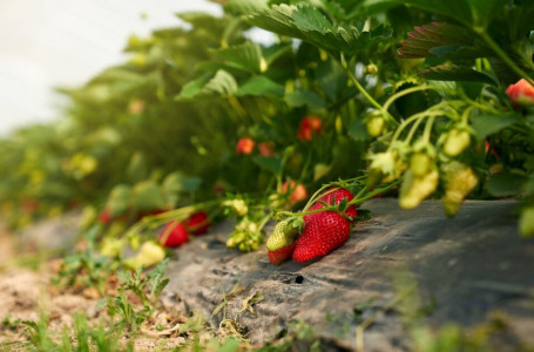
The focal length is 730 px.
The white-tipped strawberry at (285, 234) is at a depth of 443 mm.
The depth of the green leaf at (440, 42) is 393 mm.
The image puts the red ripe strawberry at (322, 236) at a depth of 438 mm.
